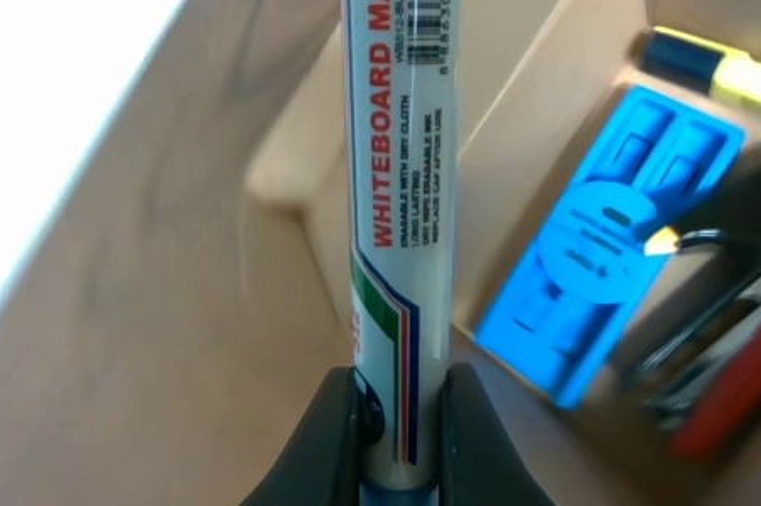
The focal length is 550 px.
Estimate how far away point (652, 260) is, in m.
0.229
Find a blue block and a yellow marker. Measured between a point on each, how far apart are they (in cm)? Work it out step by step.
Blue block: at (665, 149), depth: about 24.0 cm
Yellow marker: at (714, 68), depth: about 23.7 cm
Gap across the image: about 4.0 cm
Depth gap = 24.0 - 23.7 = 0.3 cm
Distance = sqrt(gap across the image^2 + depth gap^2) = sqrt(4.0^2 + 0.3^2) = 4.0 cm
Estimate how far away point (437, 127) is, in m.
0.069
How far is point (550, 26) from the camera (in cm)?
19.7
